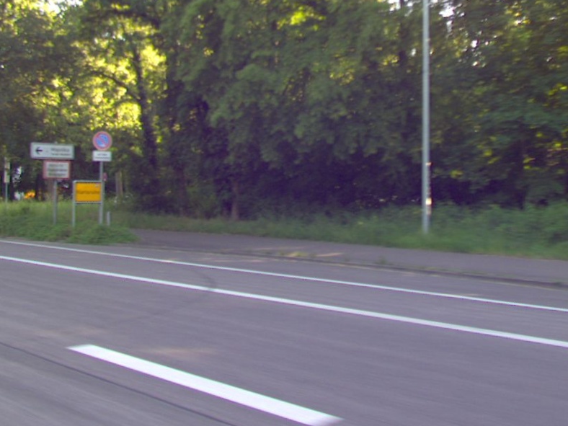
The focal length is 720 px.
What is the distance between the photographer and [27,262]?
15.5 metres

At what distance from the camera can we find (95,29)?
28.3 m

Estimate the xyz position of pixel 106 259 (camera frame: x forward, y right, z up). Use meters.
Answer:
(16.95, -4.18, -1.06)

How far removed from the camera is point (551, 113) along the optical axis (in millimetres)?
21152

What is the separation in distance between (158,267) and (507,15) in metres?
12.5

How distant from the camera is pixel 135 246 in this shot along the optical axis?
21372mm

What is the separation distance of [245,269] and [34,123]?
48.1ft

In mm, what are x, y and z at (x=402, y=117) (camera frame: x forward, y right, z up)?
(23068, 3809, 2985)

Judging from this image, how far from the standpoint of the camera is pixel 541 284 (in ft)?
43.9

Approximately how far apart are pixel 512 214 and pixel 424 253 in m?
3.55

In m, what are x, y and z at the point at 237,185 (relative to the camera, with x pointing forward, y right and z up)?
(27.93, -1.82, 1.05)

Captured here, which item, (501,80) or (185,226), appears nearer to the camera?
(501,80)

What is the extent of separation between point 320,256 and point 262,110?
508cm

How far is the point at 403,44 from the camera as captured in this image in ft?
77.1

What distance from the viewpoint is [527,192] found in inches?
943

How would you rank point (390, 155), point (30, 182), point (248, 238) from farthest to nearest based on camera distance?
1. point (30, 182)
2. point (248, 238)
3. point (390, 155)

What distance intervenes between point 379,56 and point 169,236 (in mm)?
9432

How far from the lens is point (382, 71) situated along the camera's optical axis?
73.2ft

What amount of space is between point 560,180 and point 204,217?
15.4 m

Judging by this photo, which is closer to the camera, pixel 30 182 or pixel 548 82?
pixel 548 82

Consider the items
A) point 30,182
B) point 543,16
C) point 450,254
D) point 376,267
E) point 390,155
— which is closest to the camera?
point 376,267

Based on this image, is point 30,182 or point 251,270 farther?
point 30,182

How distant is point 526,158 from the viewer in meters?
25.6
